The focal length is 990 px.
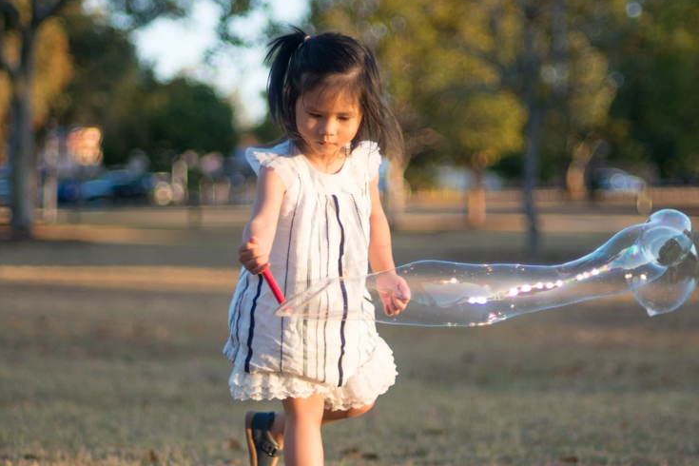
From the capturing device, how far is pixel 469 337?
10.6 m

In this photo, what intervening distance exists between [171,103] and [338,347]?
146 feet

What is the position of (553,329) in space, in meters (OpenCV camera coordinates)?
(2.29, 1.08, 11.06)

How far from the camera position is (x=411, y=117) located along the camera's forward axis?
115 feet

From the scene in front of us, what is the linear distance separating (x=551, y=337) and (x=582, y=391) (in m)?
3.23

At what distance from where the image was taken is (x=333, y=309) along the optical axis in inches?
124

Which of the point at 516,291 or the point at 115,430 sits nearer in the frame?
the point at 516,291

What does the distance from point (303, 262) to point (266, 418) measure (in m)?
0.68

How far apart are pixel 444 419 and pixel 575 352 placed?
143 inches

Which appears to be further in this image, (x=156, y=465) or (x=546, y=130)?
(x=546, y=130)

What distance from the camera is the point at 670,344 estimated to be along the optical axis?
382 inches

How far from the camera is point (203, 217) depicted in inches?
1621

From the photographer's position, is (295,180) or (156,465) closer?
(295,180)

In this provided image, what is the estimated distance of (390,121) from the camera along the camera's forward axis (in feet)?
11.2

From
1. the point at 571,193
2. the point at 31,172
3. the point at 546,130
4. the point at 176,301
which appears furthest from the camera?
the point at 571,193

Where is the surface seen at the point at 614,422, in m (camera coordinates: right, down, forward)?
(1.57, 1.12, 5.80)

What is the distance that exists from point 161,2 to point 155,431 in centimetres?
2007

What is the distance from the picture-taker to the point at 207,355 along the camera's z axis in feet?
29.6

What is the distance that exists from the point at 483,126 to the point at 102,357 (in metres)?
26.4

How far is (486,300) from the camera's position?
11.4 ft

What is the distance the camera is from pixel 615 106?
179 ft

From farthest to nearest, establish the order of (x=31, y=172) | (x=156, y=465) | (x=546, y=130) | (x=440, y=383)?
(x=546, y=130), (x=31, y=172), (x=440, y=383), (x=156, y=465)

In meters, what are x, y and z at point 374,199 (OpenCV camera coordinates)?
(0.09, -0.12, 3.48)
